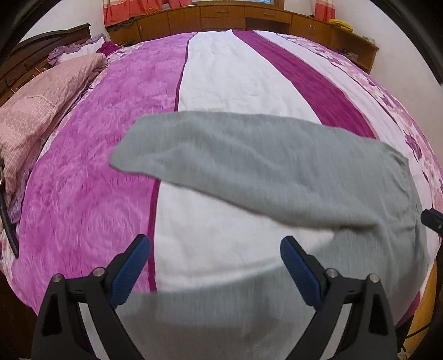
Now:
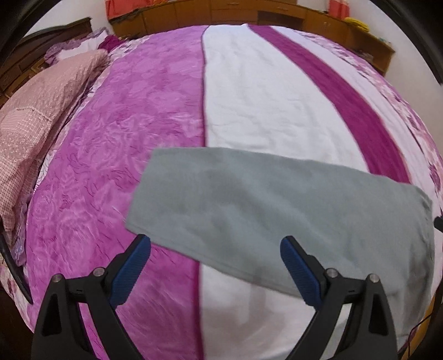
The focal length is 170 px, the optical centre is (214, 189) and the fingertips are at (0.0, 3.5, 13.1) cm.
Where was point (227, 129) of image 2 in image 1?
[195, 101]
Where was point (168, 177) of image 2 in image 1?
[145, 131]
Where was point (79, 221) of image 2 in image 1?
[74, 170]
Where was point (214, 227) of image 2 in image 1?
[176, 157]
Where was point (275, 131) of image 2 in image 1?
[232, 99]
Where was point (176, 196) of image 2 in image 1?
[149, 142]
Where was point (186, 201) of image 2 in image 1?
[157, 145]
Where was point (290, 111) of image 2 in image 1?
[248, 87]
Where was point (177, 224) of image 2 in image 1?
[148, 159]
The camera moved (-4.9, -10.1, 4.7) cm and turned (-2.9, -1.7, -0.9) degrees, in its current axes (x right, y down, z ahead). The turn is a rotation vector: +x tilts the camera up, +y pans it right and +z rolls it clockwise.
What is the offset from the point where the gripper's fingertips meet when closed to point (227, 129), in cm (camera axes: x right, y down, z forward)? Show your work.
Match in image 1: (195, 101)
Lens distortion: too large to triangulate
Estimated depth ≈ 25.5 cm
Right of the camera ≈ 2.2 cm
Down from the camera ≈ -9.3 cm
Offset = (right, down, depth) - fingertips = (2.2, -9.3, 25.5) - (0.0, 3.5, 13.1) = (2.2, -12.8, 12.4) cm
Would closing now pinch that exact spot? no
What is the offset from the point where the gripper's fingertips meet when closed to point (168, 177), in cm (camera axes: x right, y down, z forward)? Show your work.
Match in image 1: (145, 131)
Lens distortion: too large to triangulate
Estimated depth ≈ 22.1 cm
Right of the camera = (x - centre x) · depth / focal length = (168 - 214) · 22.1 / 170 = -6.0 cm
Down from the camera = (y - centre y) · depth / focal length = (177 - 189) · 22.1 / 170 = -1.6 cm
Offset = (right, down, depth) - fingertips = (-6.0, -1.6, 22.1) - (0.0, 3.5, 13.1) = (-6.0, -5.1, 9.0) cm
Would closing now pinch that exact spot? no
